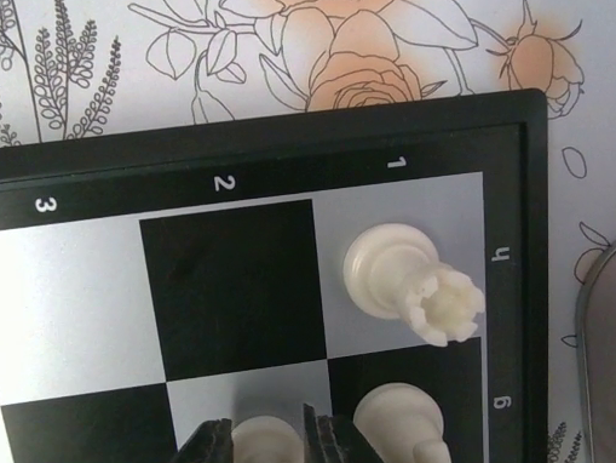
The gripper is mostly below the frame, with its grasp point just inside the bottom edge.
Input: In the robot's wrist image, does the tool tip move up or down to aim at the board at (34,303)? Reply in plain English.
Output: To point right at the board, the image-frame shift for the gripper is up.
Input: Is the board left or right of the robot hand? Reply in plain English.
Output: Aligning the TCP with the board requires a shift to the left.
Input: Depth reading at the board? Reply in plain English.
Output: In this image, the depth of the board is roughly 9.5 cm.
